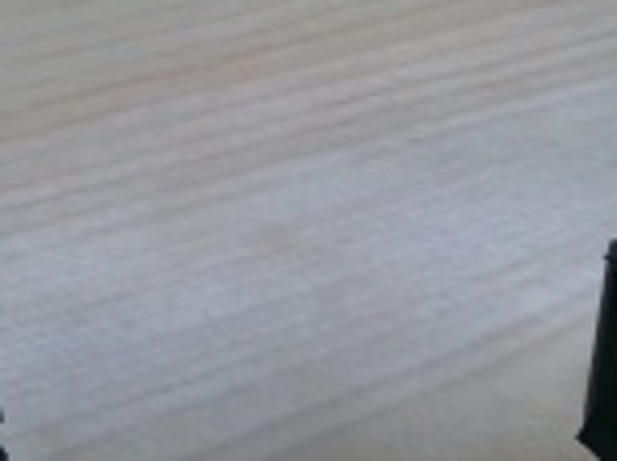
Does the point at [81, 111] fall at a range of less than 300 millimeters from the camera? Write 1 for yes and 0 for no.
1

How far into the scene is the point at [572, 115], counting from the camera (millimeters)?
175

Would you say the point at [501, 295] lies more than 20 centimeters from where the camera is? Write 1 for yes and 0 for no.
0

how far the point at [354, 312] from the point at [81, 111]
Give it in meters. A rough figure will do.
0.06

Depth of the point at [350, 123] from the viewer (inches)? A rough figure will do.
7

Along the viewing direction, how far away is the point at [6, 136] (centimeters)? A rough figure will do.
16

